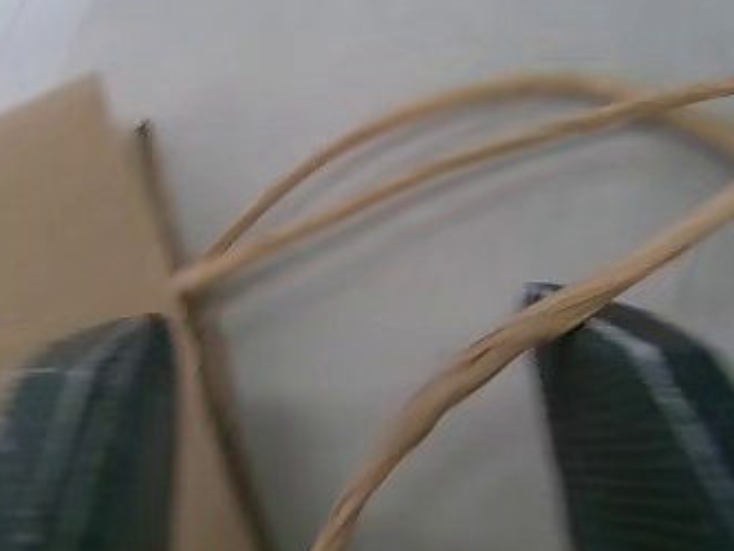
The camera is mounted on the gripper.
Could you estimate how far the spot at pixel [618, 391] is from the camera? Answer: 8.2 centimeters
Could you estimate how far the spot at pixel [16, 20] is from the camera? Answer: 24.5 centimeters
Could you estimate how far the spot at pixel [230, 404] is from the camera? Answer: 13.4 centimeters
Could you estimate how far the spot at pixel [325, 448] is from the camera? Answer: 11.9 centimeters
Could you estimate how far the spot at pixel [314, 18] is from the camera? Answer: 17.2 centimeters
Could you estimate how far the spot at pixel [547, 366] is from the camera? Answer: 10.2 centimeters
